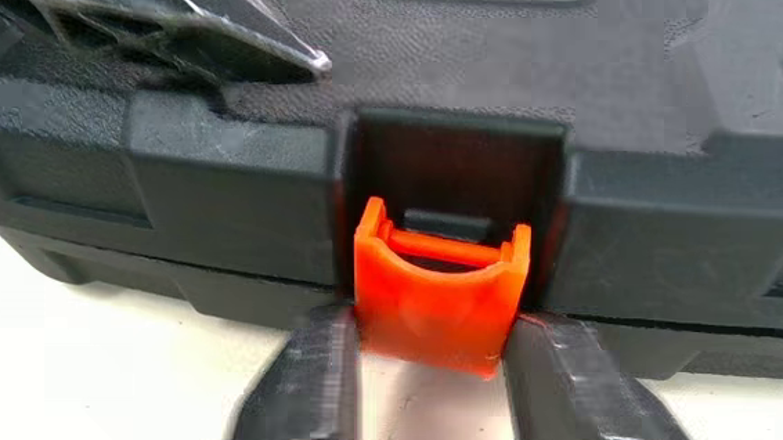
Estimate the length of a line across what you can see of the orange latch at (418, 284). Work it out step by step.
Physical size ≈ 2.8 cm
Edge pixels: (354, 273), (519, 303)
Size in pixels = sqrt((519 - 354)^2 + (303 - 273)^2) = 168 px
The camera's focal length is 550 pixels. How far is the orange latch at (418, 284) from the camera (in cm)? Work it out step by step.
Distance from the camera = focal length * physical size / size in pixels = 550 * 2.8 / 168 = 9.2 cm
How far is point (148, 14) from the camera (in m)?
0.079
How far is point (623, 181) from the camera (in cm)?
8.2
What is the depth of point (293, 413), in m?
0.067
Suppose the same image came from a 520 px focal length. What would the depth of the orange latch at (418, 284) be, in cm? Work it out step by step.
Distance from the camera = focal length * physical size / size in pixels = 520 * 2.8 / 168 = 8.7 cm
